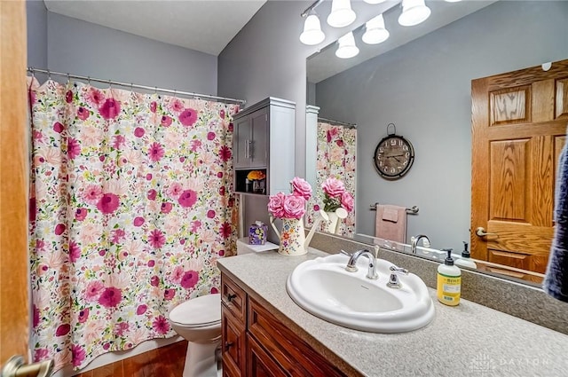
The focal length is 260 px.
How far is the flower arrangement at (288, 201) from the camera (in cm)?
142.7
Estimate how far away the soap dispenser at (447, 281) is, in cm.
84.0
